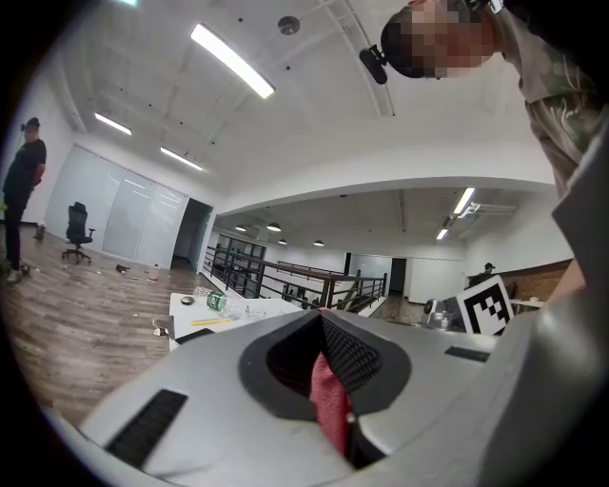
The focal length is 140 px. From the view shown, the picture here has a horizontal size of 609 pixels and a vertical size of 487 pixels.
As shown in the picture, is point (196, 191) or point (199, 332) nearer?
point (199, 332)

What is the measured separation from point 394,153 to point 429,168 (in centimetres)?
48.2

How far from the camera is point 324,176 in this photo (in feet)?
6.655

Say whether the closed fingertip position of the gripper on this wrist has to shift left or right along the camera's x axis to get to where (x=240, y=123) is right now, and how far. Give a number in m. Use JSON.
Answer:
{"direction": "left", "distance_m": 1.696}

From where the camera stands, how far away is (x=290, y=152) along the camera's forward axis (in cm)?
266.8

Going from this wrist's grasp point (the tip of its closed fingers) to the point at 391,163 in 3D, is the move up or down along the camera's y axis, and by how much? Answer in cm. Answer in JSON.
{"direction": "up", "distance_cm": 93.2}

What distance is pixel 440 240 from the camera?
443.7 cm

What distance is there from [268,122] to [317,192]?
6.467 feet

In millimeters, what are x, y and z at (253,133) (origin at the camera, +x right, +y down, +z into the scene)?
(-1467, -2345, 2675)

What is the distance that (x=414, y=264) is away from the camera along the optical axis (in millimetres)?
4907

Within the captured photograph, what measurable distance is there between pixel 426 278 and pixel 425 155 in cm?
504.2

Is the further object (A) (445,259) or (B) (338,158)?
(A) (445,259)

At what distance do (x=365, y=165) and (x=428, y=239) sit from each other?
482.1 centimetres

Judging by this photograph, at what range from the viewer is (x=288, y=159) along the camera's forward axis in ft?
8.720

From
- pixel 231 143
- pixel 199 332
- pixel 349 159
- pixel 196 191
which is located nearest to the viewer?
pixel 199 332

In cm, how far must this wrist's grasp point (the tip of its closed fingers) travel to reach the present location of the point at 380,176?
176.9

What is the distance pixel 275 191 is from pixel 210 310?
244.3cm

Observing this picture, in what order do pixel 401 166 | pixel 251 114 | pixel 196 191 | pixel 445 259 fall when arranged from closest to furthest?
pixel 401 166 → pixel 251 114 → pixel 196 191 → pixel 445 259

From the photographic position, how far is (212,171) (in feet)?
12.541

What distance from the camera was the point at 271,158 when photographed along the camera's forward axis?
9.962ft

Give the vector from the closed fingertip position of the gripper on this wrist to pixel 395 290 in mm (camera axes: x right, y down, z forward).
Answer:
(3130, 2167, 5035)

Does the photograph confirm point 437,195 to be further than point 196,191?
No

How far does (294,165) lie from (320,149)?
0.577 metres

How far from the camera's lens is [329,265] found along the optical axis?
16.648 ft

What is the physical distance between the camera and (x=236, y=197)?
370.3 centimetres

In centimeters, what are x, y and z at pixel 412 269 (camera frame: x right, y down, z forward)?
(371.4, 133.0, 491.7)

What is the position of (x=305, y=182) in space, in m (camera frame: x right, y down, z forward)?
(-0.191, -0.873, 2.211)
